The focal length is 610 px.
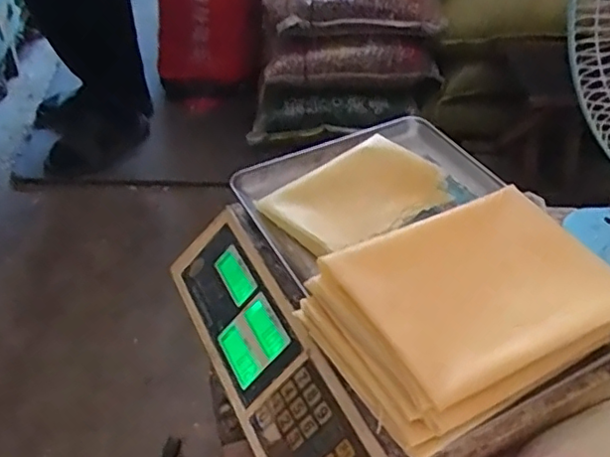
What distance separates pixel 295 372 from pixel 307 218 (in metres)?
0.15

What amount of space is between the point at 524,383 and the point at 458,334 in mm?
58

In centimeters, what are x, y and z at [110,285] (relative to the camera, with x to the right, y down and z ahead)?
(-40.0, 11.8, 124.7)

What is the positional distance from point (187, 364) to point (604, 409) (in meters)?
0.76

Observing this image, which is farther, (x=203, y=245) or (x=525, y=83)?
(x=525, y=83)

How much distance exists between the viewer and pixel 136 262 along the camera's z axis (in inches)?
50.84

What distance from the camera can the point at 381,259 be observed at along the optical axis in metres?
0.45

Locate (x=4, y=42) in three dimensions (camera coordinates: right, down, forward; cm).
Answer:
(-68.4, -42.4, 139.4)

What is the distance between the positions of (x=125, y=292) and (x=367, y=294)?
0.87 meters

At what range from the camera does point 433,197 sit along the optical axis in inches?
23.40

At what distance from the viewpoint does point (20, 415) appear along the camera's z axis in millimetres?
1003

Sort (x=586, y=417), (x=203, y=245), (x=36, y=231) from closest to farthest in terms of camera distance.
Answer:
1. (x=586, y=417)
2. (x=203, y=245)
3. (x=36, y=231)

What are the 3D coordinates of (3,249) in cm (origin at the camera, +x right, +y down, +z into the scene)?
(-68.5, 4.9, 137.8)

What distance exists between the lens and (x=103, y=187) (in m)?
1.50

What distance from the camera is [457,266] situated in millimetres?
451

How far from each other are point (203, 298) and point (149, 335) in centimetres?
56.2

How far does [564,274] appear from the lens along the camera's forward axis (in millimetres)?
439

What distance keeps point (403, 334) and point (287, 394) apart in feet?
0.46

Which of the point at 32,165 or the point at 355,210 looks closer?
the point at 355,210

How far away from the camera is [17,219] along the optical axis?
1.41 metres

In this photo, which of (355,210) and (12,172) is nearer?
(355,210)

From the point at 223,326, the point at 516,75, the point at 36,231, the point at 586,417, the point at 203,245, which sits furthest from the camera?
the point at 516,75

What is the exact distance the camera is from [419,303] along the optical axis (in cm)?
41.8
